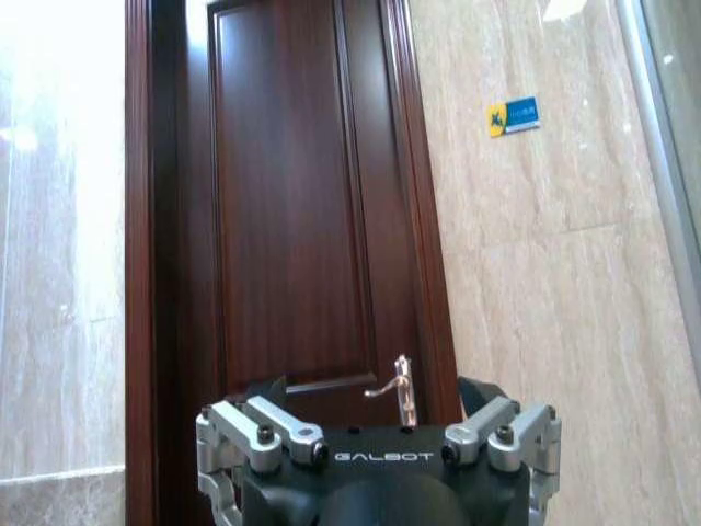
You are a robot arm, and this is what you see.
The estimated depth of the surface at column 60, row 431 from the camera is 915 millimeters.
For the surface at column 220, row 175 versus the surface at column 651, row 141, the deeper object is the surface at column 220, row 175.
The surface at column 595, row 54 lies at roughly 905 millimeters from the camera.
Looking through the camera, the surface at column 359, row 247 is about 999 millimeters away.
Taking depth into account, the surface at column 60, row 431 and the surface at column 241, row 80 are 888 millimeters apart.
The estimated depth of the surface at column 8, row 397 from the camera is 944 millimeters.
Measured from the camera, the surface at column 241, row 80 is 1111 millimeters away.
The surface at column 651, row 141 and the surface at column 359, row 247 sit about 733 millimeters from each other.
